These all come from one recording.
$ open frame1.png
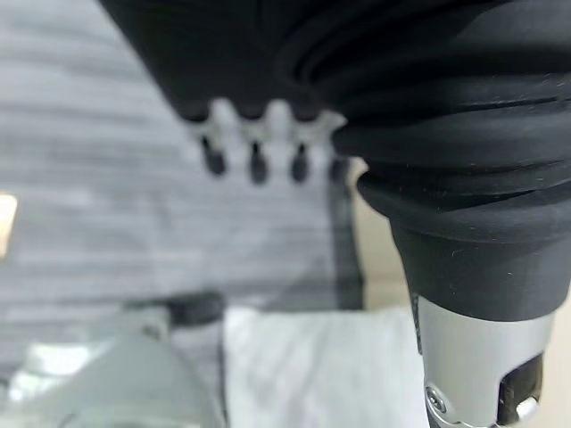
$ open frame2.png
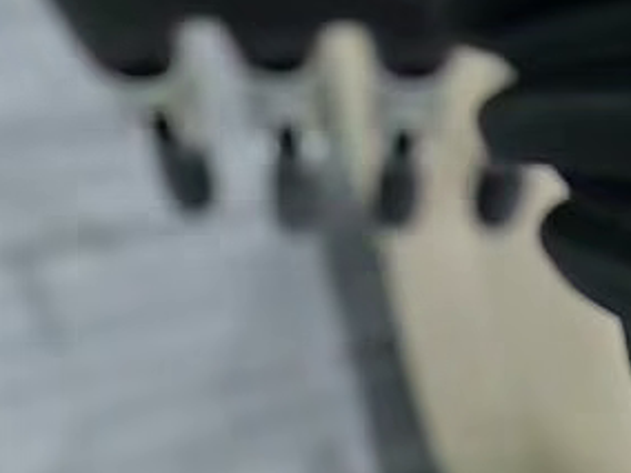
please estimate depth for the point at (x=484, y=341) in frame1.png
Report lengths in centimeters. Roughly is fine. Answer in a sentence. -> The depth of the point at (x=484, y=341) in frame1.png is 8 cm.
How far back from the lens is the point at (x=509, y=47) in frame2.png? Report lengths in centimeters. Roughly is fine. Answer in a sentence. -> From where the picture was taken, the point at (x=509, y=47) in frame2.png is about 7 cm away.
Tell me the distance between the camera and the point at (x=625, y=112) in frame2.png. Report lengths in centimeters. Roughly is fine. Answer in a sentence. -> The photo places the point at (x=625, y=112) in frame2.png at a depth of 6 cm.
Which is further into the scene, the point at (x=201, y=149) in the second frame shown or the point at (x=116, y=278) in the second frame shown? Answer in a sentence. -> Of the point at (x=201, y=149) in the second frame shown and the point at (x=116, y=278) in the second frame shown, the one with the larger depth is the point at (x=116, y=278) in the second frame shown.
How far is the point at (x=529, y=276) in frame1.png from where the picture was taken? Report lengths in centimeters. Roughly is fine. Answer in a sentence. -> The depth at the point at (x=529, y=276) in frame1.png is 7 cm.
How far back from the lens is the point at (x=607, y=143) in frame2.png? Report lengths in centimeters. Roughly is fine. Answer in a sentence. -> The camera is separated from the point at (x=607, y=143) in frame2.png by 6 cm.
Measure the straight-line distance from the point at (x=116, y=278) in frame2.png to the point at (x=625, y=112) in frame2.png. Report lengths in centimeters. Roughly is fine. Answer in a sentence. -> The 3D distance between the point at (x=116, y=278) in frame2.png and the point at (x=625, y=112) in frame2.png comes to 55 cm.
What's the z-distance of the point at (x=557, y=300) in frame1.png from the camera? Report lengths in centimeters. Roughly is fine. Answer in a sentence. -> Seen from the camera, the point at (x=557, y=300) in frame1.png lies at a depth of 7 cm.
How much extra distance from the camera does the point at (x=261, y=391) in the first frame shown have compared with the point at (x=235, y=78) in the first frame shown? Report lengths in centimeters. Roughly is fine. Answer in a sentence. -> Seen from the camera, the point at (x=261, y=391) in the first frame shown lies further off than the point at (x=235, y=78) in the first frame shown by about 29 cm.
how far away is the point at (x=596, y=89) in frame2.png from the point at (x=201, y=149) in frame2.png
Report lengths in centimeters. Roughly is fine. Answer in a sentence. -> The segment joining the point at (x=201, y=149) in frame2.png and the point at (x=596, y=89) in frame2.png has a length of 10 cm.
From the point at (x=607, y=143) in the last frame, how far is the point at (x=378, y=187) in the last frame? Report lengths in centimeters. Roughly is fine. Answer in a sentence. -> Taking depth into account, the point at (x=607, y=143) in the last frame and the point at (x=378, y=187) in the last frame are 12 cm apart.
